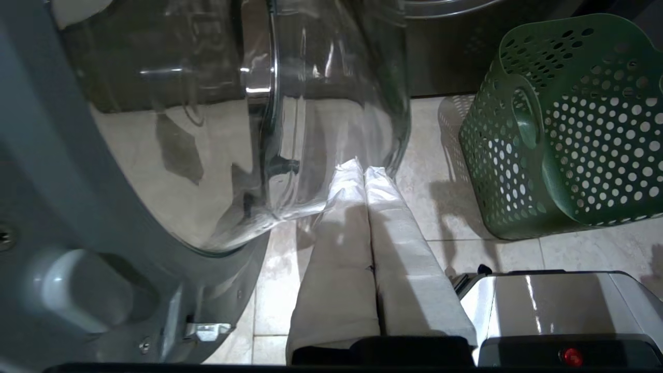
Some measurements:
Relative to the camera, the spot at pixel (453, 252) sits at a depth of 781 millimetres.
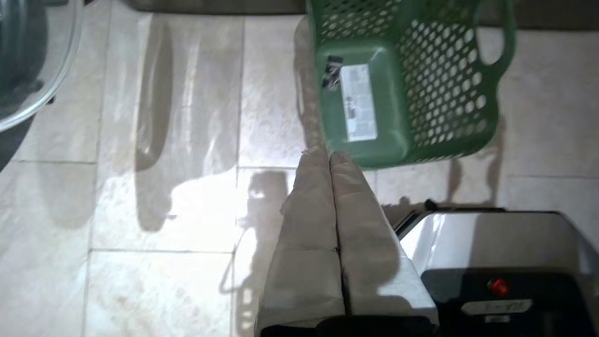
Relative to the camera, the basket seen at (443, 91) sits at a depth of 638 millimetres.
